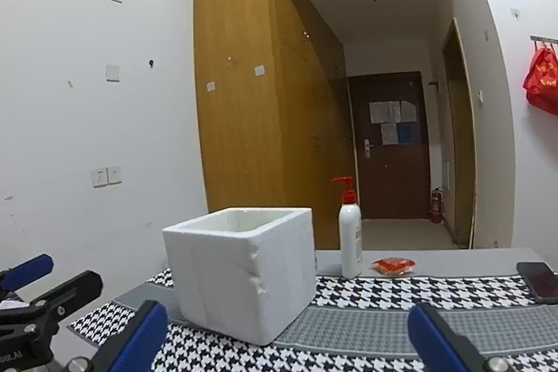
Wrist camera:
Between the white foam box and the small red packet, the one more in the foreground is the white foam box.
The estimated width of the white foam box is 23.2 centimeters.
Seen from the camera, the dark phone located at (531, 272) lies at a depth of 40.4 centimeters.
